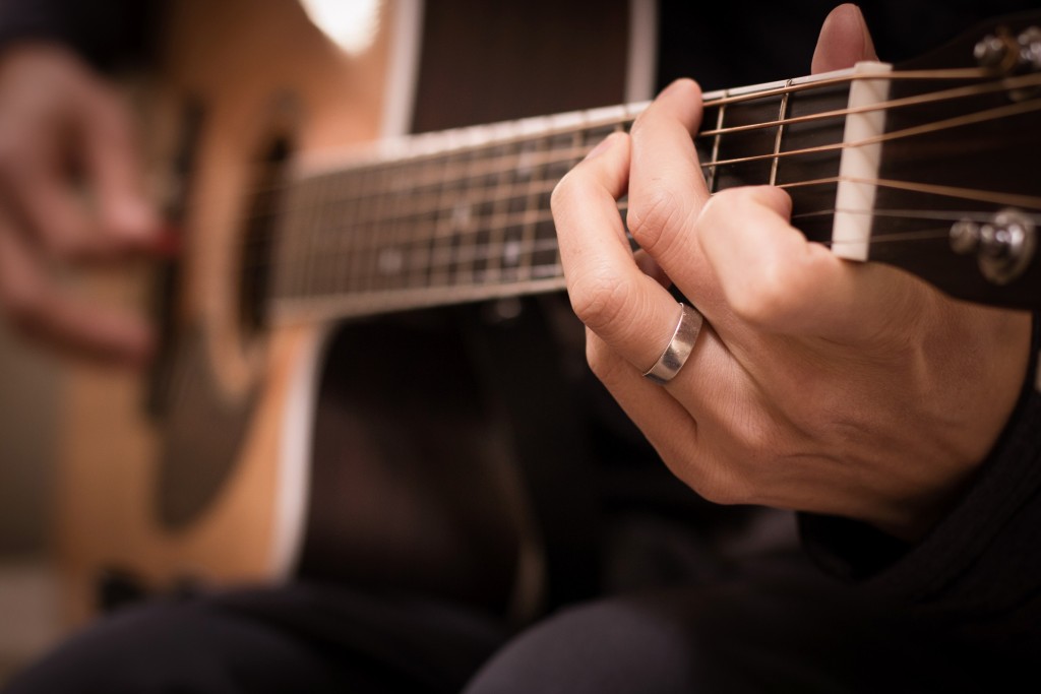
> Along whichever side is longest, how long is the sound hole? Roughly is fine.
The real-world length of the sound hole comes to approximately 10 centimeters.
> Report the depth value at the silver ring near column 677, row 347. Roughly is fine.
Along the camera's viewing axis, the silver ring near column 677, row 347 is 37 centimeters out.
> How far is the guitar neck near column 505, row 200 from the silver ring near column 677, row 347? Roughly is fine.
The distance from the guitar neck near column 505, row 200 to the silver ring near column 677, row 347 is 14 centimeters.
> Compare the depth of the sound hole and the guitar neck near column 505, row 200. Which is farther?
Of the pair the sound hole and the guitar neck near column 505, row 200, the one farther out is the sound hole.
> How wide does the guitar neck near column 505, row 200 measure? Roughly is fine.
Width-wise, the guitar neck near column 505, row 200 comes in at 6 centimeters.
